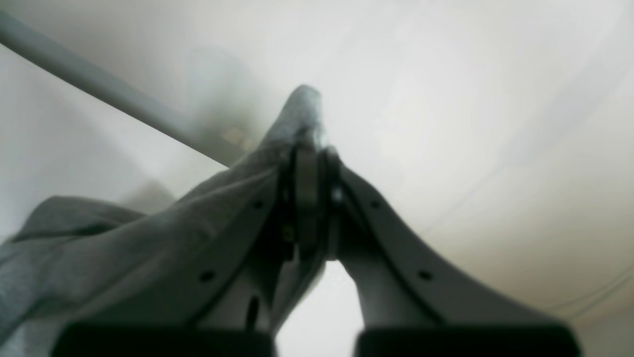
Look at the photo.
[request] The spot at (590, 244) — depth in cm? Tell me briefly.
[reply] That's 68.6 cm.
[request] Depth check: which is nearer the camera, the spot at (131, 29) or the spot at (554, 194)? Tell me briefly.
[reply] The spot at (131, 29) is nearer the lens.
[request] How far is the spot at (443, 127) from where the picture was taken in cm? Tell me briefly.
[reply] It's about 52.7 cm away.
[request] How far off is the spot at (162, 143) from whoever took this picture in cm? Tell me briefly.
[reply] It's roughly 47.2 cm from the lens.
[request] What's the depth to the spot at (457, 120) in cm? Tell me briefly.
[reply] It's about 51.7 cm away.
